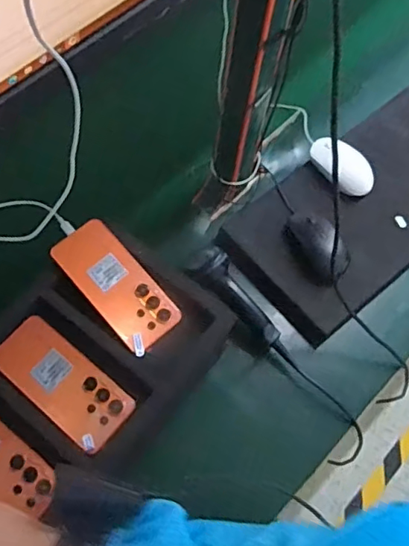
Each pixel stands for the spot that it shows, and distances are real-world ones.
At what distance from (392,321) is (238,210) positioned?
27.3 centimetres

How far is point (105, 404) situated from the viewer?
23.89 inches

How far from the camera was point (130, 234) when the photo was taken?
749 mm

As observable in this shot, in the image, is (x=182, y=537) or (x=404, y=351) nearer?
(x=182, y=537)

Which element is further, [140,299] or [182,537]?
[140,299]

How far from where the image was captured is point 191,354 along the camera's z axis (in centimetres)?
63.0

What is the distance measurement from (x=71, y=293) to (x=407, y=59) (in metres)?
0.775

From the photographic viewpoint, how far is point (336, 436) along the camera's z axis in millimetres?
726

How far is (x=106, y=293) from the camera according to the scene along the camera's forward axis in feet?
2.133

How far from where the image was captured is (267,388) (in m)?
0.744

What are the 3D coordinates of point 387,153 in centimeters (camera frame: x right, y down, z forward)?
(27.9, -18.3, 86.0)

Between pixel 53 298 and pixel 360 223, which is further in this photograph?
pixel 360 223

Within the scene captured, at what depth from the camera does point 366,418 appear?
1.439 metres

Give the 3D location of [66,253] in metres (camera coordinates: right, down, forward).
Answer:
(-0.169, -0.023, 0.649)

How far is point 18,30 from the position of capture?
32.5 cm

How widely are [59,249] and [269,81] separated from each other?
1.062ft

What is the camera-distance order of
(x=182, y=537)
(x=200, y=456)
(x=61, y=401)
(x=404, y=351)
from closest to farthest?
(x=182, y=537), (x=61, y=401), (x=200, y=456), (x=404, y=351)

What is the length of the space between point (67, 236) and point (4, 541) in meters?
0.356

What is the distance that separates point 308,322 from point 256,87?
32.9cm

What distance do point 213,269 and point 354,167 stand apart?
28.2 centimetres

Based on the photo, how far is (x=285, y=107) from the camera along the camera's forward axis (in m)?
0.934

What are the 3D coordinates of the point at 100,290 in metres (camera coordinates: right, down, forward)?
(-0.127, 0.022, 0.649)

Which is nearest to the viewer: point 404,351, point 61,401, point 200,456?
point 61,401
